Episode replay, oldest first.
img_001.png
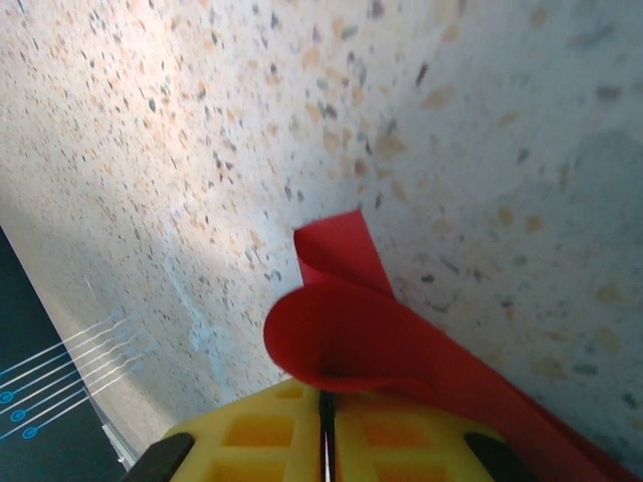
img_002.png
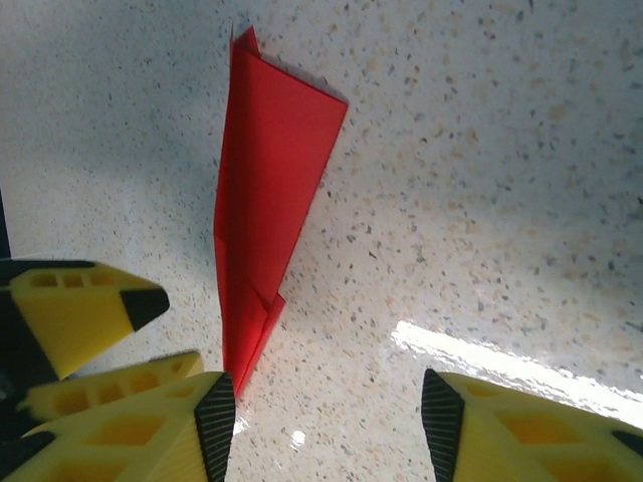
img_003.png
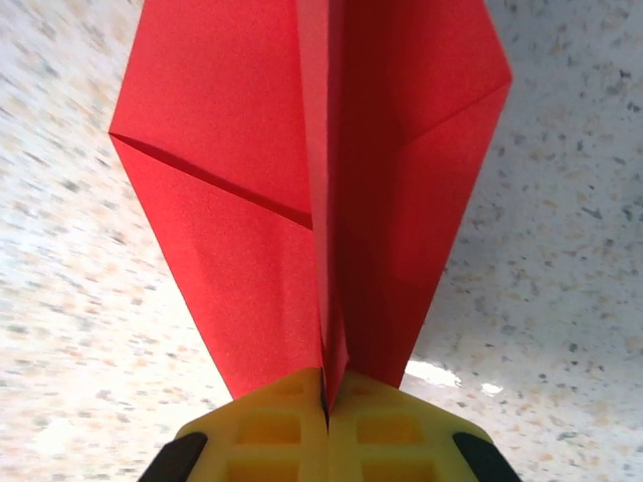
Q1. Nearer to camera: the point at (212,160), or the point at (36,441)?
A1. the point at (212,160)

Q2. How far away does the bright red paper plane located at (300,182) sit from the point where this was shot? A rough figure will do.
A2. roughly 108 mm

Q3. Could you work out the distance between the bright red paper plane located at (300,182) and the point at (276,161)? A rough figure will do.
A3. roughly 9 mm

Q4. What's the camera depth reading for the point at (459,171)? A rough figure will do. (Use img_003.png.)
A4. roughly 100 mm

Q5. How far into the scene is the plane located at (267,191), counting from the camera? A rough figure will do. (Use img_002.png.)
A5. roughly 188 mm

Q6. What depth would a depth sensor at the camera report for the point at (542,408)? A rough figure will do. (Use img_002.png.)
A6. roughly 70 mm

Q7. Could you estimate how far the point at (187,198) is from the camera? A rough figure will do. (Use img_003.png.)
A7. roughly 115 mm

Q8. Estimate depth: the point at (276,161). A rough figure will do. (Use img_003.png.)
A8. roughly 108 mm

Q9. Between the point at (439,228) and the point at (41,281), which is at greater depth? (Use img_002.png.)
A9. the point at (41,281)

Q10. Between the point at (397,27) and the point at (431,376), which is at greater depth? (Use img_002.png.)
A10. the point at (397,27)

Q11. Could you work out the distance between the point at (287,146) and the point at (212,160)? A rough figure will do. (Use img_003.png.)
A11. roughly 22 mm

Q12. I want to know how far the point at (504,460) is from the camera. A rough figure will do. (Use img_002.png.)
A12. roughly 55 mm

